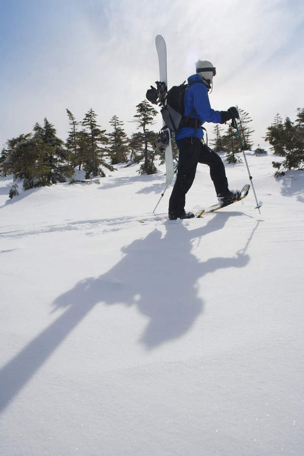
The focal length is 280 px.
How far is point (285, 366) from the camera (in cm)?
116.2
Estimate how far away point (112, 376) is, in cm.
117.6
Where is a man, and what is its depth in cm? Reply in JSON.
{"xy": [196, 145], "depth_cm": 305.5}
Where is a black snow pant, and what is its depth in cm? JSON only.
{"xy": [189, 171], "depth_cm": 308.3}
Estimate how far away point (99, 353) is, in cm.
126.7
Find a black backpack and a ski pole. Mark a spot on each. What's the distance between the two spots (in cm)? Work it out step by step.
Black backpack: pixel (173, 106), depth ≈ 298.3 cm
Ski pole: pixel (243, 151), depth ≈ 324.2 cm
Gap across the image ≈ 92.3 cm
Depth gap = 324.2 - 298.3 = 25.9 cm
Distance = √(gap across the image² + depth gap²) = √(92.3² + 25.9²) = 95.9 cm
